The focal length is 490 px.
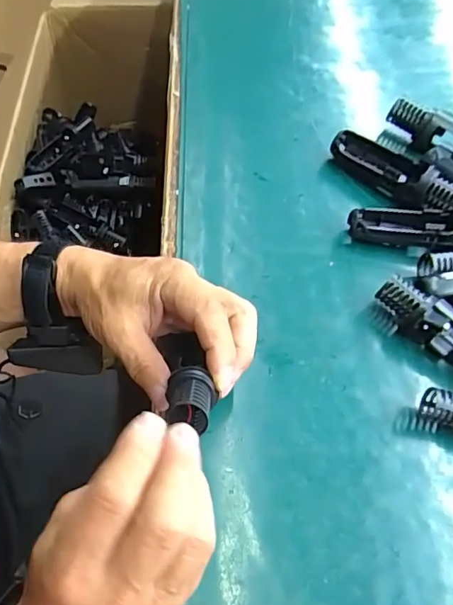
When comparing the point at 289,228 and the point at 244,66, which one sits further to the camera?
the point at 244,66

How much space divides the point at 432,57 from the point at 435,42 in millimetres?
26

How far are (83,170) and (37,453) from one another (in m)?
0.433

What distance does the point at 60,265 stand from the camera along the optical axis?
34.2 cm

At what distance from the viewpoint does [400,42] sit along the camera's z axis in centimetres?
62.1

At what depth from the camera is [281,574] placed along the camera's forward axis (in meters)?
0.297

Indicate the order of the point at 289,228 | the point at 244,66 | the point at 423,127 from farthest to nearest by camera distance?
the point at 244,66, the point at 423,127, the point at 289,228

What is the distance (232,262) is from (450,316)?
166 millimetres

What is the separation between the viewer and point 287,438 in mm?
352

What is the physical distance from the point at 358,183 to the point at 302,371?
199mm

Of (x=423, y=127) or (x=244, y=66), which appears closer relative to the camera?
(x=423, y=127)

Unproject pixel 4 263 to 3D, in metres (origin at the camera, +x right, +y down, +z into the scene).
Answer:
(-0.163, -0.026, 0.342)

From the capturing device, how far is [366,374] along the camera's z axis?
39.1 centimetres

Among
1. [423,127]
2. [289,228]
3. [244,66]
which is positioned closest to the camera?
[289,228]

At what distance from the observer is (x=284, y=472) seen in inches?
13.32

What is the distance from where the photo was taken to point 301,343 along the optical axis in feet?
1.299

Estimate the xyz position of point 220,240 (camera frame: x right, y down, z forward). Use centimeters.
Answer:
(-1.1, -4.6, 44.2)

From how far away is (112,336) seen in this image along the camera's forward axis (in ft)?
1.024

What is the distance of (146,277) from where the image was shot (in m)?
0.318

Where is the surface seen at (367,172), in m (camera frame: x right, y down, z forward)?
(0.116, -0.106, 0.497)

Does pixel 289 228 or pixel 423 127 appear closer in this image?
pixel 289 228

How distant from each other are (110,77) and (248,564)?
90.0 cm

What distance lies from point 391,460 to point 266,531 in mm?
103
